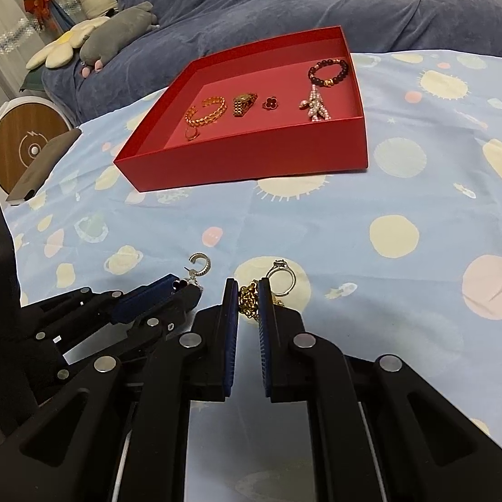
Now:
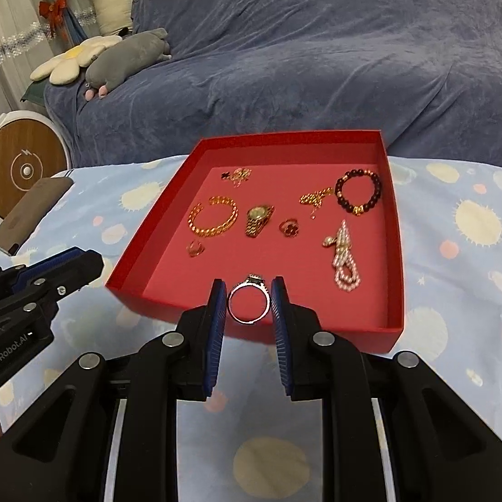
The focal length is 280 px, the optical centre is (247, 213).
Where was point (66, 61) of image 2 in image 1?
[58, 47]
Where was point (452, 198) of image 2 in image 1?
[417, 71]
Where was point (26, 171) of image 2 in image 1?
[33, 151]
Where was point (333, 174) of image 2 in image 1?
[306, 66]
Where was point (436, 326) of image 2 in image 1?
[412, 149]
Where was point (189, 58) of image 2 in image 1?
[176, 23]
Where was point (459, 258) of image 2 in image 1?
[424, 103]
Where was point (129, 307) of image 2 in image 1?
[136, 187]
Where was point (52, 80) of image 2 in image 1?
[48, 65]
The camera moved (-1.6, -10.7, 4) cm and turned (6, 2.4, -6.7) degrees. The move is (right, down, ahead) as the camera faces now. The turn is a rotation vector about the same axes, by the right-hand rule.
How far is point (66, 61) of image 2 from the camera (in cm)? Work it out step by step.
Match in image 1: (58, 47)
Lens distortion: too large to triangulate
Depth ≈ 97.7 cm
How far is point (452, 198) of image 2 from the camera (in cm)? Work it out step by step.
Match in image 1: (417, 71)
Lens distortion: too large to triangulate
Depth ≈ 25.8 cm
